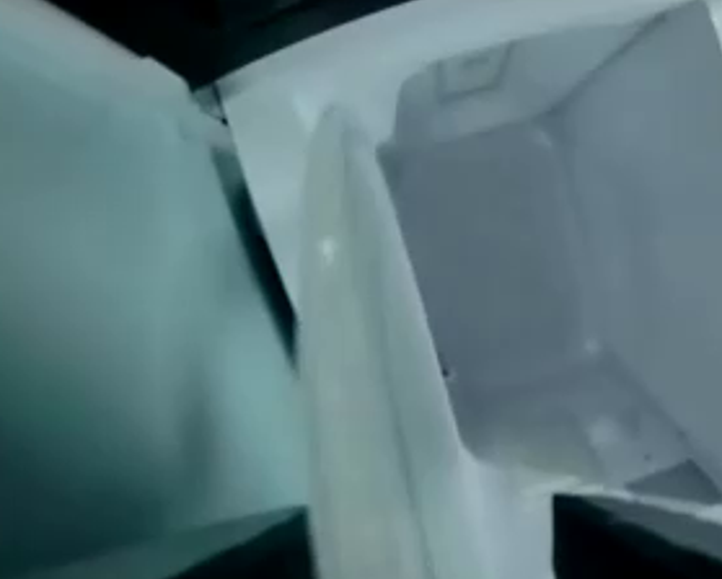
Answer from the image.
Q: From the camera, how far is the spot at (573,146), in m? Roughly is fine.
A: 0.30 m.
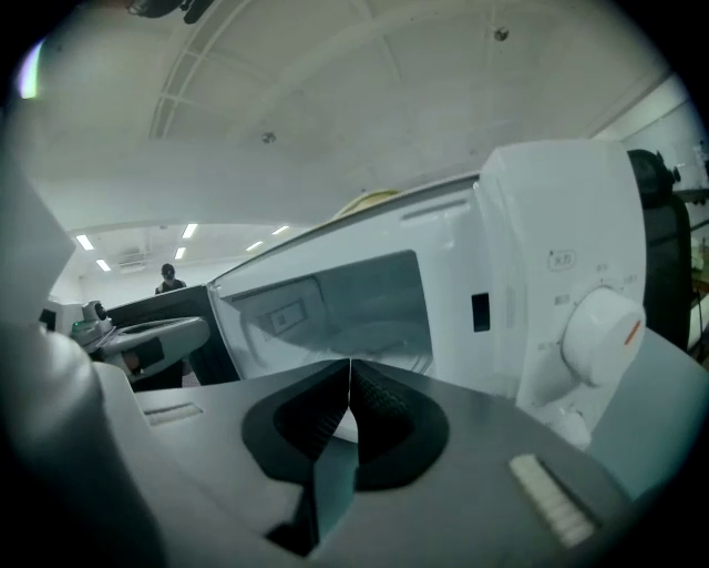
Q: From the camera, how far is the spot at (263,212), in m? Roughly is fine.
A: 2.67 m.
